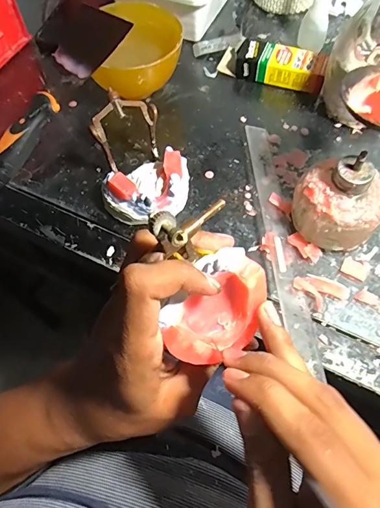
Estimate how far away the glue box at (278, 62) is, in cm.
43.3
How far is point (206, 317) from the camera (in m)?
0.210
